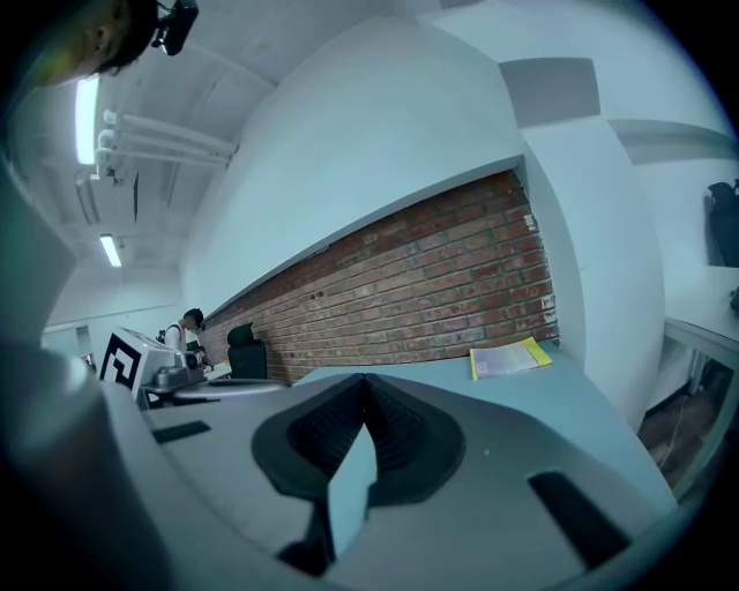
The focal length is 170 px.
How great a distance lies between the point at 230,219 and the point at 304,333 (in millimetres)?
1209

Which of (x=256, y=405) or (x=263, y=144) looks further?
(x=263, y=144)

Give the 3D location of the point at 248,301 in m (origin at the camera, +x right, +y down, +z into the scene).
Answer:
(-1.090, 0.105, 1.426)

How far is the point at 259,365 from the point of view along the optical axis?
1.129 metres

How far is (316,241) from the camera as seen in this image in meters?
0.778

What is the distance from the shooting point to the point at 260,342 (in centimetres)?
118.8

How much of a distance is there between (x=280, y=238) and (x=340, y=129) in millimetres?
647

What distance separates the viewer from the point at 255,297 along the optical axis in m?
1.350

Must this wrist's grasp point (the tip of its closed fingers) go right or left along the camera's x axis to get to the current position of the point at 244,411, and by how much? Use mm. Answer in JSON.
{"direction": "left", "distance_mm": 37}

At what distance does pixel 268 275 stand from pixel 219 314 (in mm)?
1646

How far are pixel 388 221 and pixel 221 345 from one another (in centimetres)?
287.5

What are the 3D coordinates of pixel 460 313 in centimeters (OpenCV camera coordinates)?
(37.5, 9.2, 64.9)

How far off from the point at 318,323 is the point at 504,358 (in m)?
0.935

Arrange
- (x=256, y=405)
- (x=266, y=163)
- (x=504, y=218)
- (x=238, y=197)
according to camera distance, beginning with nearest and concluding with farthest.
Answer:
(x=256, y=405) → (x=504, y=218) → (x=266, y=163) → (x=238, y=197)

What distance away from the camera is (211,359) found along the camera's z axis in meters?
2.609

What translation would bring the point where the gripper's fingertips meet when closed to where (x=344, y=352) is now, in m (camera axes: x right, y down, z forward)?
(-0.119, 0.298, 0.839)

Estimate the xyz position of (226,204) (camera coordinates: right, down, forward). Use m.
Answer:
(-1.318, -0.807, 1.279)

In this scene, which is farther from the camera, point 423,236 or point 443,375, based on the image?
point 423,236

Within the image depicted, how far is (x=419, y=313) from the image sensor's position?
0.727 metres

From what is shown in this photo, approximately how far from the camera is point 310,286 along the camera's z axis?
3.331 ft

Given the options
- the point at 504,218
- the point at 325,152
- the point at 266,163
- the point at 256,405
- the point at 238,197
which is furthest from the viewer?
the point at 238,197

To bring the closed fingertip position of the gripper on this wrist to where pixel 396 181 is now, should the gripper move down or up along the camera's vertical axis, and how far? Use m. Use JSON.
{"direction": "up", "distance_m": 0.451}

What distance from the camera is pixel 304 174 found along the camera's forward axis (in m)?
0.775

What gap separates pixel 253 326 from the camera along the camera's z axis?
1.437 m

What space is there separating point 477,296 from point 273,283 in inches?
49.97

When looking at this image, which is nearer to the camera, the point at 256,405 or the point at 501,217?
the point at 256,405

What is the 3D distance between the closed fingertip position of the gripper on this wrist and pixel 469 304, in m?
0.665
